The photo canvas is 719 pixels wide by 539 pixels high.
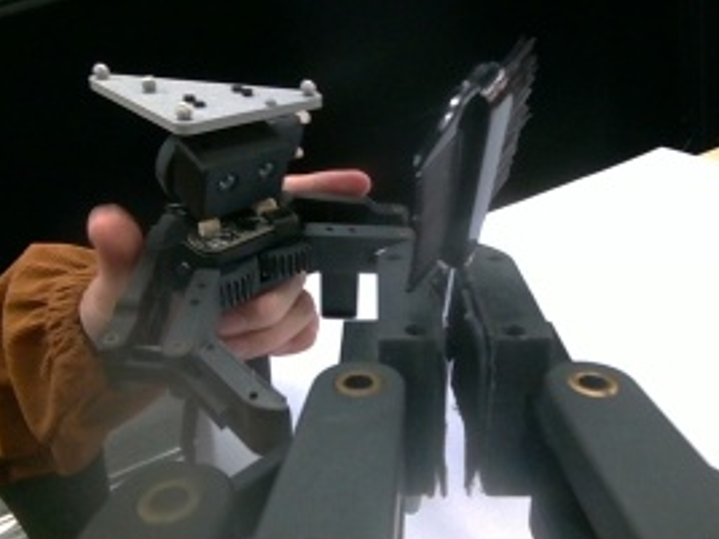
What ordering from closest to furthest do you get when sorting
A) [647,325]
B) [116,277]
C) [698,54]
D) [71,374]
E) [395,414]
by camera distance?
[395,414] < [116,277] < [71,374] < [647,325] < [698,54]

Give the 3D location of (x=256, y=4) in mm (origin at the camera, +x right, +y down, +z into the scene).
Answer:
(-197, -510, 1110)

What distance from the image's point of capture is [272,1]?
3.658 ft

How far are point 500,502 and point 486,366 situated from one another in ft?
0.778

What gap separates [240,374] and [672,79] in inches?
61.14

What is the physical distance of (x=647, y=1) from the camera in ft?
4.274

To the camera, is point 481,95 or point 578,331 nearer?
point 481,95

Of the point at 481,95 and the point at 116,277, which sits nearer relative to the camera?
the point at 481,95

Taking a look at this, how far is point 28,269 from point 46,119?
931mm

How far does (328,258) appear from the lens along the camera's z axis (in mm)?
253

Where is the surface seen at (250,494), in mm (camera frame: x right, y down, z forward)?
(-12, 24, 63)

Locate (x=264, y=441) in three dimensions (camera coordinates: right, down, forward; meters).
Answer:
(-0.027, 0.050, 0.171)

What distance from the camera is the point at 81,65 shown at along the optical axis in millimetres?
1071

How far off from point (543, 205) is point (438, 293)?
0.493 metres

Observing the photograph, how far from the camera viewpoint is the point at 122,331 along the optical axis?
19.5cm

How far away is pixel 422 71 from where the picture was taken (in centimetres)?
123.5

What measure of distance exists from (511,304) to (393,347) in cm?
1.9

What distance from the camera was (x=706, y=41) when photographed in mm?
1264

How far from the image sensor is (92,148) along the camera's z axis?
112.6cm

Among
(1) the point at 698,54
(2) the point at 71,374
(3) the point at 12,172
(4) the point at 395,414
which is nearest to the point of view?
(4) the point at 395,414

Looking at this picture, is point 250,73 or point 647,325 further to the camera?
point 250,73

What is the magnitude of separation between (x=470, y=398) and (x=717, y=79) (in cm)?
153.0

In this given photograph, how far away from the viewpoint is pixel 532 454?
8.0 cm
